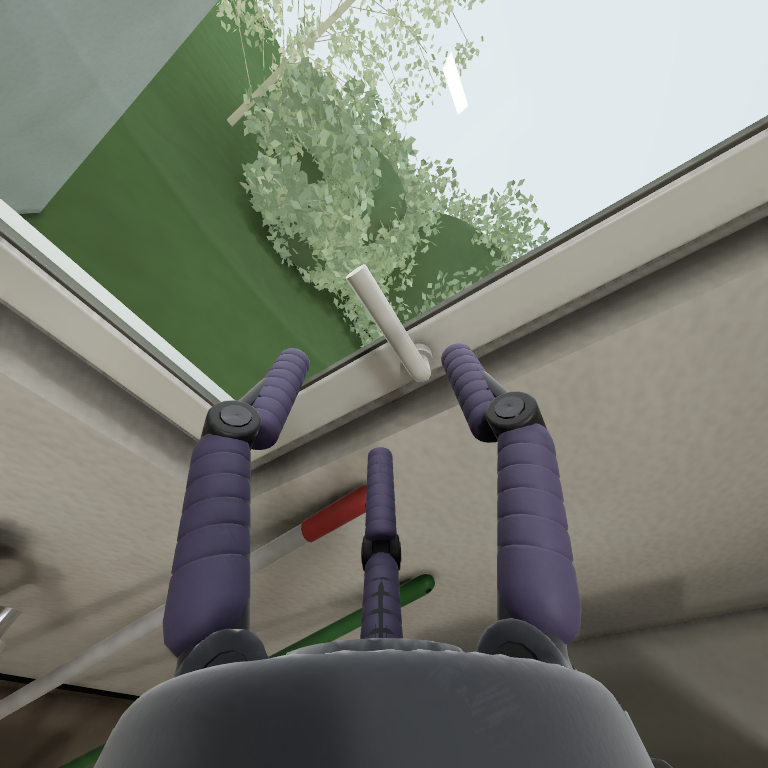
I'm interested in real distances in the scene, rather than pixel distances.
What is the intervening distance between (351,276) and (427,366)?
0.304 ft

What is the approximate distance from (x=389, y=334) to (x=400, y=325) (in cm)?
1.1

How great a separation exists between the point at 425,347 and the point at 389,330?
6.4 centimetres

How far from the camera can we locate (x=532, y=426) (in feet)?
0.24

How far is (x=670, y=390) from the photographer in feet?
0.86

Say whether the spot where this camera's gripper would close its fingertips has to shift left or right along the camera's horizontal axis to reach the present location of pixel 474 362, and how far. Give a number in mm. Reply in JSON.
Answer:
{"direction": "right", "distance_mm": 38}

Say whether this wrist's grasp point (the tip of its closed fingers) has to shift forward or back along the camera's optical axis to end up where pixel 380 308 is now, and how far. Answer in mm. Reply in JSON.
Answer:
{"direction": "forward", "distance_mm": 64}

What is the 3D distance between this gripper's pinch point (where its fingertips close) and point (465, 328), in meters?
0.16

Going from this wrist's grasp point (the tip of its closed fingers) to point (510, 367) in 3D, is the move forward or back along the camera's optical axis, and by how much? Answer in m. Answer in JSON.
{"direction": "forward", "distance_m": 0.134}

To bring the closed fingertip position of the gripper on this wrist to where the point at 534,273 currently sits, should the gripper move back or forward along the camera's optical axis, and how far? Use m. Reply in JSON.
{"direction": "forward", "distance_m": 0.099}

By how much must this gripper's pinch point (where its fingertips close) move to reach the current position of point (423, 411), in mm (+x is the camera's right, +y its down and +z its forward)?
(43, 17, 156)

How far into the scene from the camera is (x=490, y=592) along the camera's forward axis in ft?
1.69

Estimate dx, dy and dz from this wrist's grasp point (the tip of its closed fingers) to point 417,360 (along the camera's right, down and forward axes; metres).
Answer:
(0.029, -0.029, 0.089)

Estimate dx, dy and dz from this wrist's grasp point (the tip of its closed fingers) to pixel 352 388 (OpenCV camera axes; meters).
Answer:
(-0.029, -0.006, 0.159)

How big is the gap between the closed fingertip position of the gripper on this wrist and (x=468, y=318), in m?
0.16

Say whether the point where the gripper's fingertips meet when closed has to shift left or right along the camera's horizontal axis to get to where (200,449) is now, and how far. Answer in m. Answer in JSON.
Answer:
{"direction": "left", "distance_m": 0.043}

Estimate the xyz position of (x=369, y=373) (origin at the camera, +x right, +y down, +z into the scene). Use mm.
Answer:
(-14, -10, 279)

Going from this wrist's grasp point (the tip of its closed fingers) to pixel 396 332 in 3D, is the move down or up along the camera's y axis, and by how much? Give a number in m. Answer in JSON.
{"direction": "up", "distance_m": 0.048}

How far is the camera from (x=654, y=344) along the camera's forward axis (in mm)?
234

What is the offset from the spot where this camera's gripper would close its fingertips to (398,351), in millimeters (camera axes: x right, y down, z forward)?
(14, -35, 84)
